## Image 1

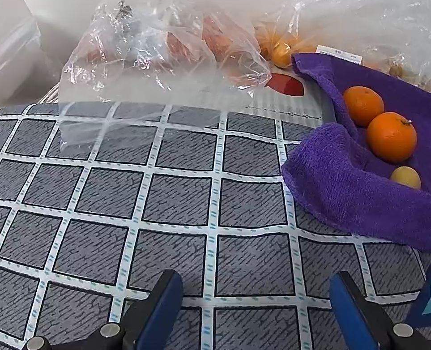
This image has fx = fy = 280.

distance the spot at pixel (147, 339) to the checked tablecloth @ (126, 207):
8.7 cm.
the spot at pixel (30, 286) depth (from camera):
10.8 cm.
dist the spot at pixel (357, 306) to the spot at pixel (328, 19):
34.9 cm.
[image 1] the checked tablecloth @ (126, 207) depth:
14.8 cm.
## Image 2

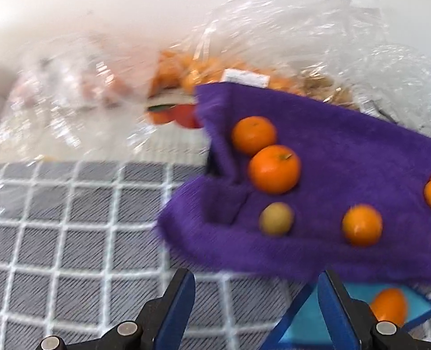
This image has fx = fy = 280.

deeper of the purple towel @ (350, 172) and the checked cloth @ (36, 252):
The purple towel.
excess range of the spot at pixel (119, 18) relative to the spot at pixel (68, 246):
17.1 cm.
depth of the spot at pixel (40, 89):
23.8 cm.
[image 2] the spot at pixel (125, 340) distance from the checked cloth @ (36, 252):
15.8 cm.
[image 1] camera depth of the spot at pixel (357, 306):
7.6 cm.
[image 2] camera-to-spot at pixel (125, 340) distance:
6.6 cm.
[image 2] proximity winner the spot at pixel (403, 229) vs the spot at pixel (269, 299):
The spot at pixel (269, 299).
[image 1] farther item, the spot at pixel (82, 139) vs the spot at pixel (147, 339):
The spot at pixel (82, 139).
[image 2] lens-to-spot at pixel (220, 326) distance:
15.7 cm.
